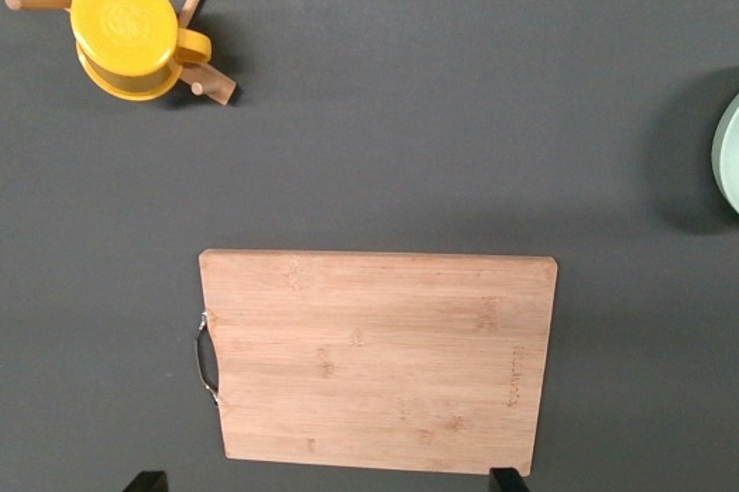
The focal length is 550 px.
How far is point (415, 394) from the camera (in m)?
0.549
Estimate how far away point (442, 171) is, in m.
0.478
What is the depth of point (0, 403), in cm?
62.2
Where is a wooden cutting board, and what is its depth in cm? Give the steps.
Location: (368, 361)
Endpoints: (218, 358), (543, 366)
Size in the image = sqrt((543 - 218)^2 + (366 - 358)^2) = 325 px
Real size ≈ 32.3 cm
Depth = focal length * real size / size in the image = 550 * 32.3 / 325 = 54.7 cm
